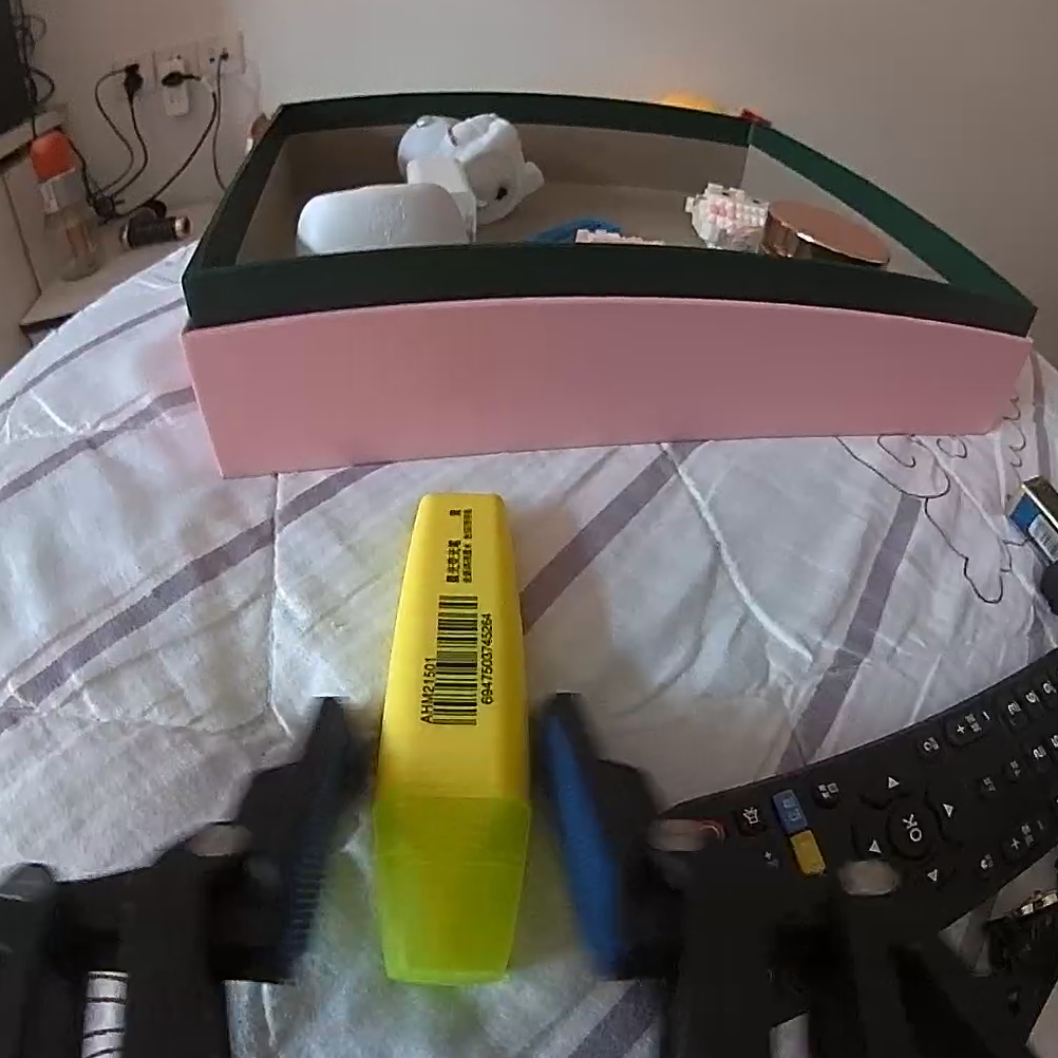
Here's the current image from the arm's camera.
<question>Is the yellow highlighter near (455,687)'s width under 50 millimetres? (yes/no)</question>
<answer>Yes</answer>
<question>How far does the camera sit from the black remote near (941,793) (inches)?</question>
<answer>~3.6 inches</answer>
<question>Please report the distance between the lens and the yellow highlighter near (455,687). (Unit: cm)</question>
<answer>~10.8 centimetres</answer>
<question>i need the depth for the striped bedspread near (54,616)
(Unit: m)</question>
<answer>~0.133 metres</answer>
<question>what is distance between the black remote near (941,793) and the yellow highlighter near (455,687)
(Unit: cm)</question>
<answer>~10.0 centimetres</answer>
